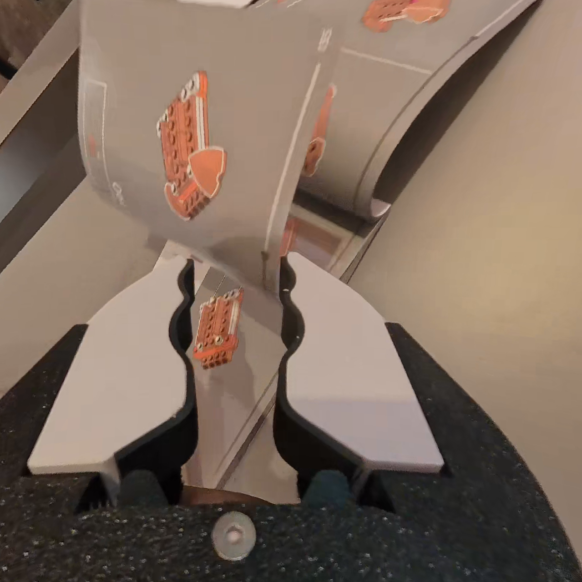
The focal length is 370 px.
Tell me the distance from the viewpoint to the point at (258, 63). -> 10.7 cm.
How far is the point at (517, 32) from the point at (278, 213)? -> Around 17.2 cm, point to point.
Check if the point at (475, 493) is closer to camera than the point at (239, 284). Return a boolean. -> True
